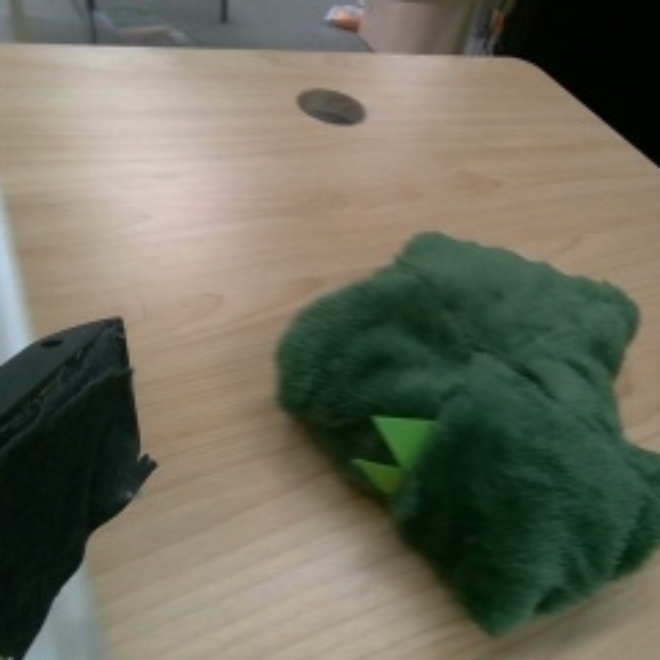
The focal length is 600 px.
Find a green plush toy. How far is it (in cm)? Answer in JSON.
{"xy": [488, 427], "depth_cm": 18.8}
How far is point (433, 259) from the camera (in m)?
0.229
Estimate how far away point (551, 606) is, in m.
0.189
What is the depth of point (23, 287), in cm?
24.7
